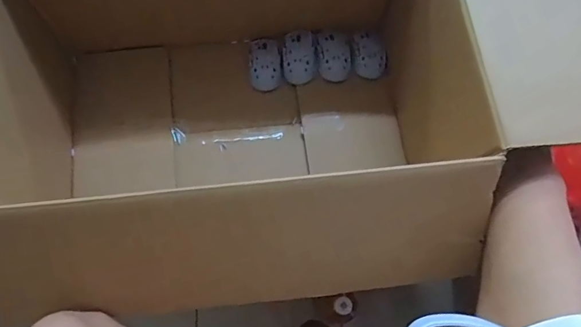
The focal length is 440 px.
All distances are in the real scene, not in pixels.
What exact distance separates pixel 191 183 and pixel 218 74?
0.206 metres

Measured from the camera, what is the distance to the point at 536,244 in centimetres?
47.5

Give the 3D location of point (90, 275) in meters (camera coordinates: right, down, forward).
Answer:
(-0.233, 0.129, 0.516)

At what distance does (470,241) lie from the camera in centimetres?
53.2

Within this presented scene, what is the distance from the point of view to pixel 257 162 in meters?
0.777

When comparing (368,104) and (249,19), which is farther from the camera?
(249,19)

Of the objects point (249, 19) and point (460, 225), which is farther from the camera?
point (249, 19)

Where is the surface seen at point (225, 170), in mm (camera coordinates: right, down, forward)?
(-113, 12, 771)

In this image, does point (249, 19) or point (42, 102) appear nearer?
point (42, 102)

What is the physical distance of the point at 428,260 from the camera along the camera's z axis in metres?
0.545

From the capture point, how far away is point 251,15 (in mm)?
960

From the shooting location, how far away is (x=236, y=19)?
0.959 metres

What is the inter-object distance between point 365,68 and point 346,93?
55mm

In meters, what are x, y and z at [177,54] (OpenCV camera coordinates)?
(-0.203, -0.197, 0.799)

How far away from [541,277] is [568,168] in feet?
0.786

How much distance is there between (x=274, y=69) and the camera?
804 millimetres

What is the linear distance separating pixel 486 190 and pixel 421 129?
21.2 cm

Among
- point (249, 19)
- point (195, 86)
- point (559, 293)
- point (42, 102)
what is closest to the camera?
point (559, 293)

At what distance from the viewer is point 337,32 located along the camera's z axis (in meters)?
0.826

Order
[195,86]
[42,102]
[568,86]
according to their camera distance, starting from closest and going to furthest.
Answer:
[568,86], [42,102], [195,86]

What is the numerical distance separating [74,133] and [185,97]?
0.693 feet

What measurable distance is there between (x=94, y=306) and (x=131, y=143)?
0.396m

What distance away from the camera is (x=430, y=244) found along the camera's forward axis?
1.767 ft
